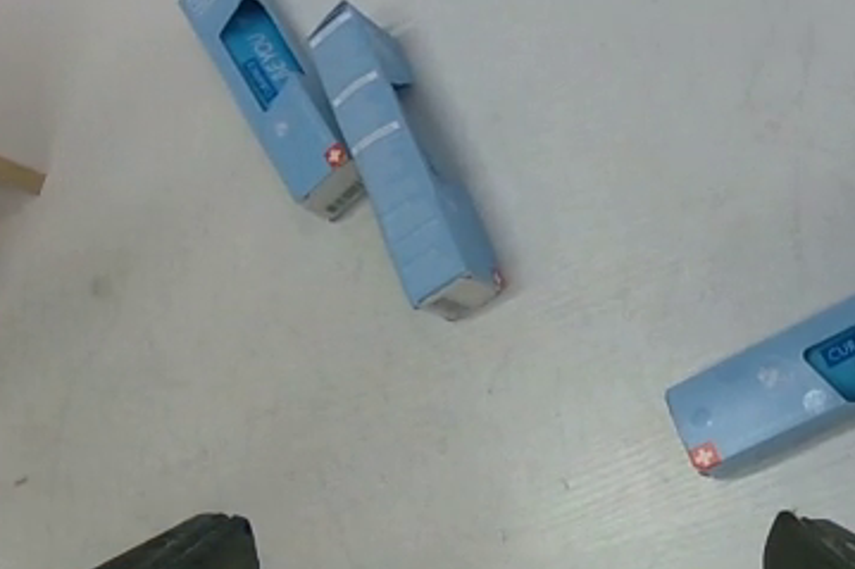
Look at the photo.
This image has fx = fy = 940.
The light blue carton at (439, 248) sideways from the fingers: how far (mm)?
left by 29

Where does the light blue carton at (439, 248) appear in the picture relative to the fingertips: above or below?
above

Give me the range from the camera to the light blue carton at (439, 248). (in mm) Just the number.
421

